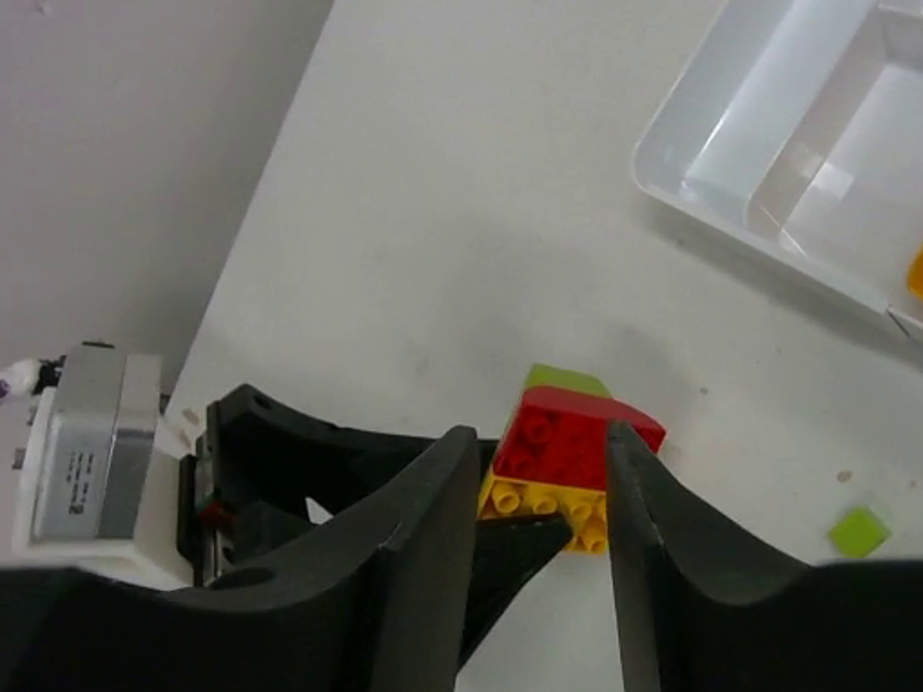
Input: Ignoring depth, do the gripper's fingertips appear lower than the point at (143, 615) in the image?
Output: no
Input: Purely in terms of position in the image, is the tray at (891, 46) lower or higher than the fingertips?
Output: higher
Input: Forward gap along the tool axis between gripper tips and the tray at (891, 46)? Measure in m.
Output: 0.201 m
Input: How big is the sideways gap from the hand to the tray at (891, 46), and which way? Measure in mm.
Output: right by 140 mm
